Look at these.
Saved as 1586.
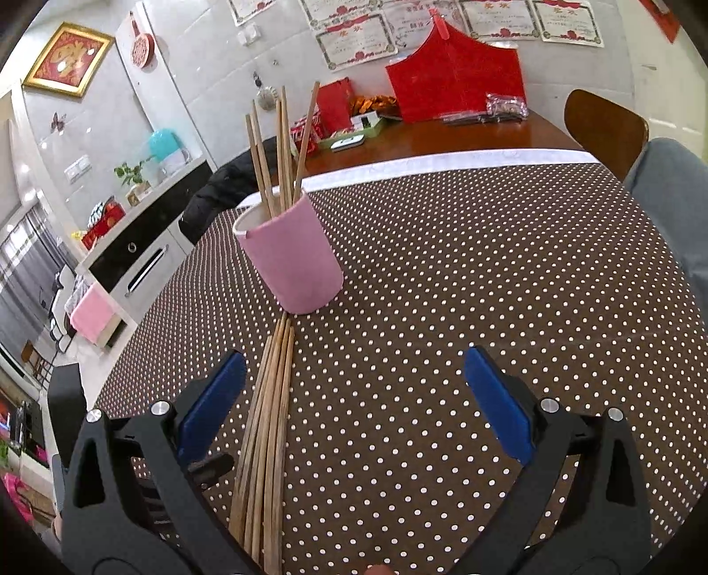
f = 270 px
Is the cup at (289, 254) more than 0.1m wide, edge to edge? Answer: No
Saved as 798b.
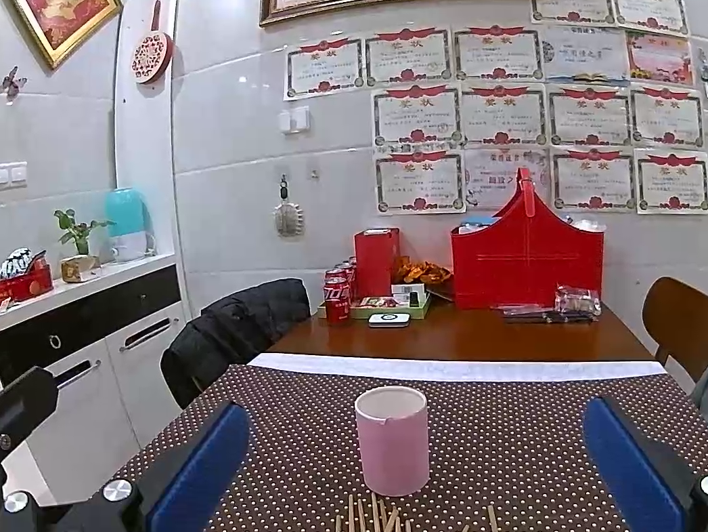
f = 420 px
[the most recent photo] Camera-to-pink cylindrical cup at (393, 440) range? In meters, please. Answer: 0.415m from the camera.
